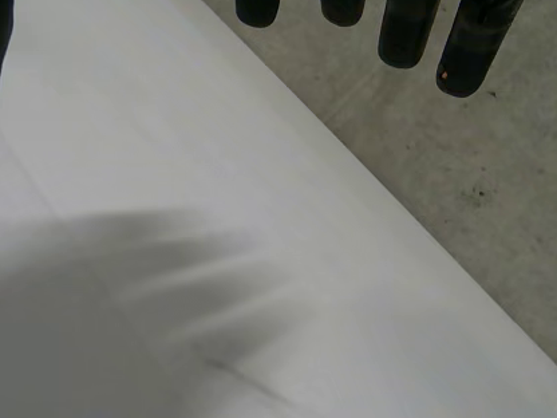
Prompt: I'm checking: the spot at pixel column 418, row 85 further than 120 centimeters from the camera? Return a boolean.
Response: False

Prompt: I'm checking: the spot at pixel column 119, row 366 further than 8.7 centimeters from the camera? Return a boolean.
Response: True

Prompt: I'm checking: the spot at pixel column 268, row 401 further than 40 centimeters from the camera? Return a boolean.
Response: False

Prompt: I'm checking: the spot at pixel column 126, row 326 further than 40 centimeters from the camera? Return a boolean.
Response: False

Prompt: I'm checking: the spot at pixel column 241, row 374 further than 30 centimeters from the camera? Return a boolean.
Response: False

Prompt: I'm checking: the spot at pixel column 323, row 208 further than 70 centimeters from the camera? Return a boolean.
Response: False

